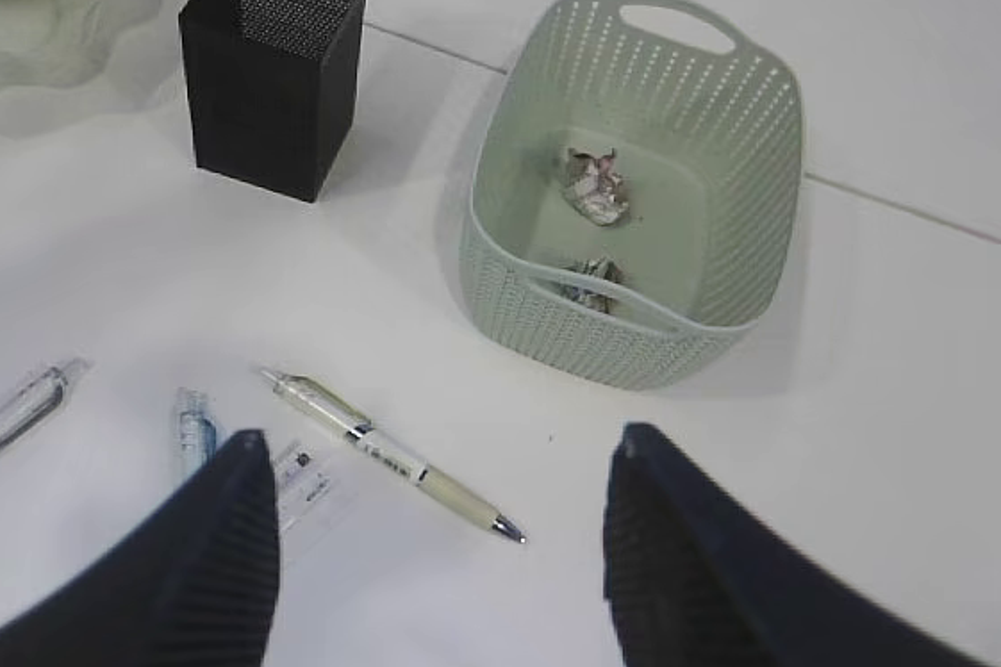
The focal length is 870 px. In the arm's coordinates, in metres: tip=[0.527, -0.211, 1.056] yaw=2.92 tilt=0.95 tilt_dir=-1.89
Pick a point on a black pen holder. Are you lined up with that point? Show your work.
Black pen holder: at (272, 24)
Where the gripper would land if it went straight down: (333, 663)
Offset right in the image ~ -0.050 m
Offset up in the image ~ 0.327 m
Image right, in the arm's axes = (cos(yaw), sin(yaw)) = (cos(2.92), sin(2.92)) = (-0.976, 0.220)
Image up, in the arm's axes = (-sin(yaw), cos(yaw)) = (-0.220, -0.976)
Move = offset right * image right + offset up * image up = -0.050 * (-0.976, 0.220) + 0.327 * (-0.220, -0.976) = (-0.023, -0.330) m
Target = tip + move = (0.527, -0.211) + (-0.023, -0.330) = (0.504, -0.541) m
Distance to move = sqrt((-0.023)**2 + (-0.330)**2) = 0.331 m
Lined up (within 0.02 m)? 0.331 >= 0.02, so no
